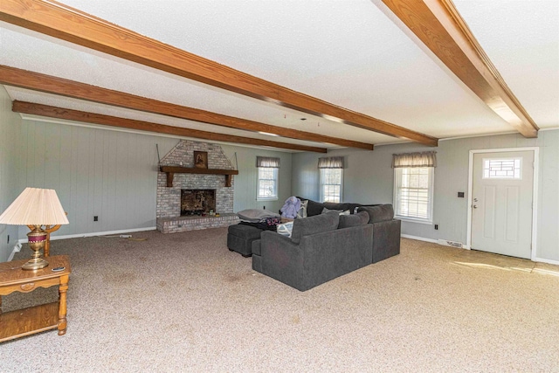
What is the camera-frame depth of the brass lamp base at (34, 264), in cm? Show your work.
Edges: (21, 267), (48, 263)
Real size across the line of sight ~ 23.1 cm
Size in the image = sqrt((48 - 21)**2 + (267 - 263)**2) = 27 px
Focal length ~ 280 px
Distance from the camera = focal length * real size / size in the image = 280 * 23.1 / 27 = 239.6 cm
